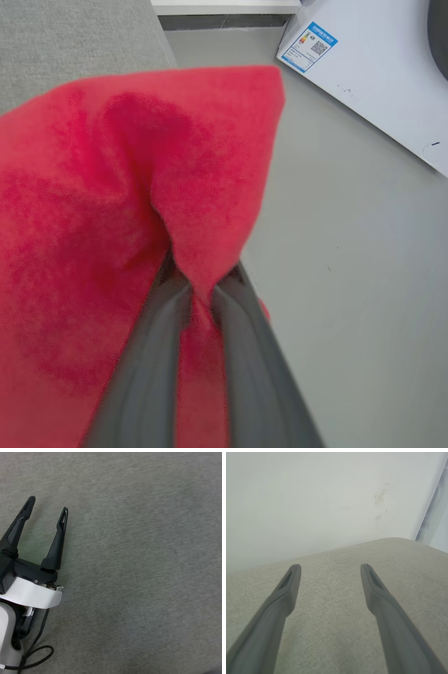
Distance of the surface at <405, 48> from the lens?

0.558m

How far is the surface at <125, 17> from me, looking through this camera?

0.207m

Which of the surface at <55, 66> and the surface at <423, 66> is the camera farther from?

the surface at <423, 66>

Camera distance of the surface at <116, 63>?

0.190m

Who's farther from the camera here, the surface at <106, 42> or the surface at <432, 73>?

the surface at <432, 73>

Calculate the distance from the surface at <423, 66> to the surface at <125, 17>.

0.568m

